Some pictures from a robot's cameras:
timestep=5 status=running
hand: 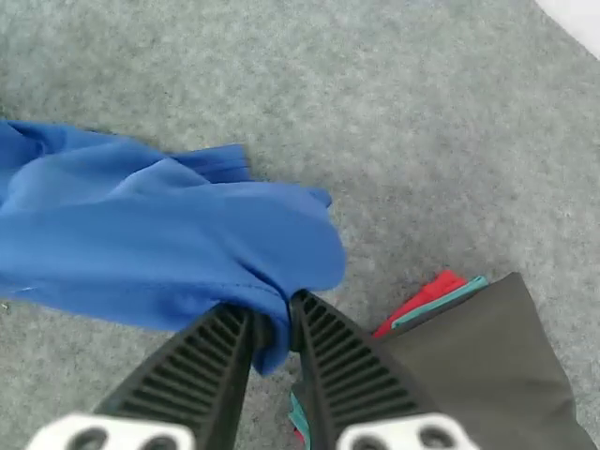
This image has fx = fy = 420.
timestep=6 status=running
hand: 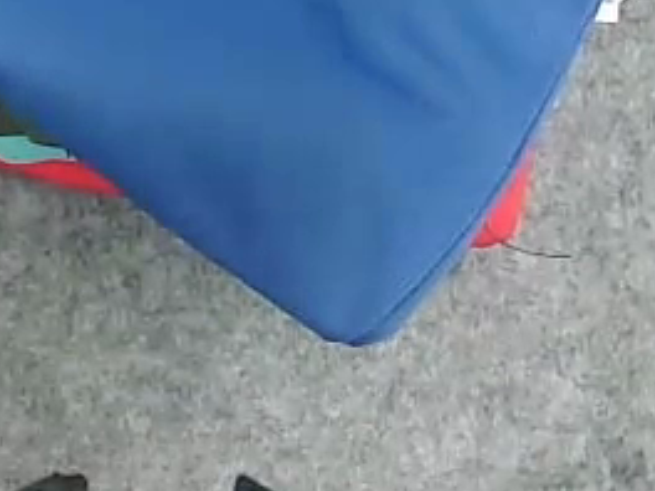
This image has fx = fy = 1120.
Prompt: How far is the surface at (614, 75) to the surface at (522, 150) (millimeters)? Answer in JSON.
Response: {"result_mm": 125}

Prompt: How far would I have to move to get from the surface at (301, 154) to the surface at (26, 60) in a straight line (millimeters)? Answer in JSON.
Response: {"result_mm": 54}

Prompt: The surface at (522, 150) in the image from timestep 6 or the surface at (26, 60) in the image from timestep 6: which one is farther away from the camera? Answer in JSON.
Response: {"result": "surface at (522, 150) in the image from timestep 6"}

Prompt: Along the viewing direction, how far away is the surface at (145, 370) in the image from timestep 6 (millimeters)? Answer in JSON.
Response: {"result_mm": 274}

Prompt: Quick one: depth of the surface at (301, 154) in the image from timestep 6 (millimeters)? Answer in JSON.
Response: {"result_mm": 213}

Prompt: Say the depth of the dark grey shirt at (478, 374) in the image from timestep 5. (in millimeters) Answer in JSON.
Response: {"result_mm": 265}

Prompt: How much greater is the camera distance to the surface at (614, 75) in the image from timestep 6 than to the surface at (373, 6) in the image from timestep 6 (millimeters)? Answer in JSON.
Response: {"result_mm": 123}

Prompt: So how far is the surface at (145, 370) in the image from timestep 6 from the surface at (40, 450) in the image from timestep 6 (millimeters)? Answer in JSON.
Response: {"result_mm": 32}

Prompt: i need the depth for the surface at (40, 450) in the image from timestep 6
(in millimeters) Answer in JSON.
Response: {"result_mm": 261}

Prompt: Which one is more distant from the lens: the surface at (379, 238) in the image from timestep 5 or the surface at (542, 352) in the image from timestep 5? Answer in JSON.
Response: {"result": "surface at (379, 238) in the image from timestep 5"}

